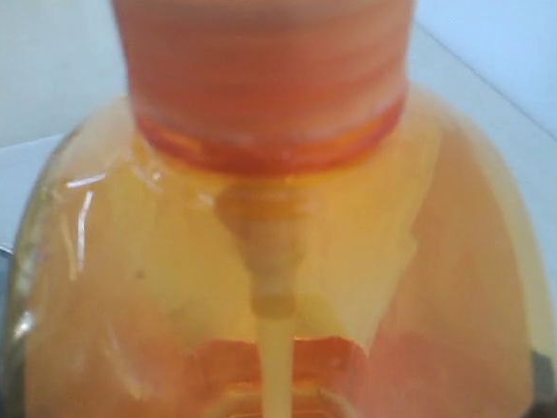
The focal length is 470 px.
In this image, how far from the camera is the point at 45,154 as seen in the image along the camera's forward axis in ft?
1.285

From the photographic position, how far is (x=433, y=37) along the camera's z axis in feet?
1.601

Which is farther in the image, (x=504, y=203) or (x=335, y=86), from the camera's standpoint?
(x=335, y=86)

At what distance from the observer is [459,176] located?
34.6cm

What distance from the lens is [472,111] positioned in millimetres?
400

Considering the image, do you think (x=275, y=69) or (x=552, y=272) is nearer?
(x=552, y=272)

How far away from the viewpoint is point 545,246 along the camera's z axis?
1.012 ft

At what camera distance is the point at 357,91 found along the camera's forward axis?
406 mm

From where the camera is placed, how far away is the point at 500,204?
0.329 metres

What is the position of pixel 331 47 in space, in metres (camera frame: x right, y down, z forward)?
(0.044, -0.137, 0.394)

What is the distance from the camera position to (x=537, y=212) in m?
0.326

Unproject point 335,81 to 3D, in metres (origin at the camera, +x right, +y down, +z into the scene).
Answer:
(0.049, -0.109, 0.400)

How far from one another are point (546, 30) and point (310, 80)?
0.181 meters

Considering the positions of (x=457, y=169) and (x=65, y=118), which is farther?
(x=65, y=118)

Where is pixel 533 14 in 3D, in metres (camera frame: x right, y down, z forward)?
(0.195, -0.148, 0.356)

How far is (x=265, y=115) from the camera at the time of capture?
1.283ft

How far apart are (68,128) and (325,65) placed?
23.3 cm

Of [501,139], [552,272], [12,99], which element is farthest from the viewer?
[12,99]

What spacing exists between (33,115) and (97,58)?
104 millimetres

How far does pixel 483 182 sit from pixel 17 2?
61.9 centimetres

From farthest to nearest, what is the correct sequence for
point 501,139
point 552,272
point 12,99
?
point 12,99
point 501,139
point 552,272

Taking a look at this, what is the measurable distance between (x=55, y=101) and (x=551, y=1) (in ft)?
1.405
